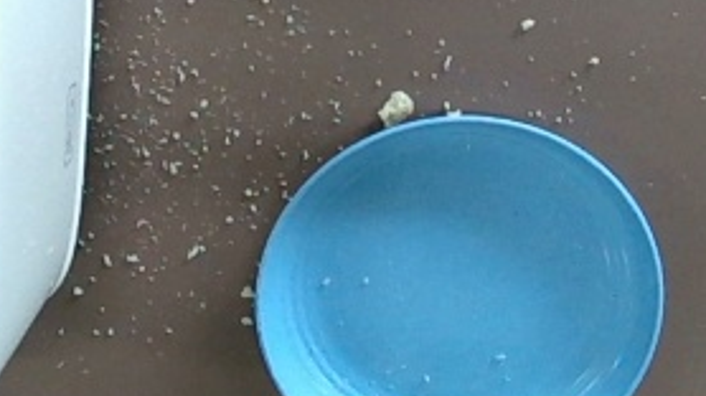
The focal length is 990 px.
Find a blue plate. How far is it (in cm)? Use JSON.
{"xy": [466, 280], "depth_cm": 49.1}
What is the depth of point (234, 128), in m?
0.480
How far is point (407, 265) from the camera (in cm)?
49.0
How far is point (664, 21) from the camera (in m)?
0.461
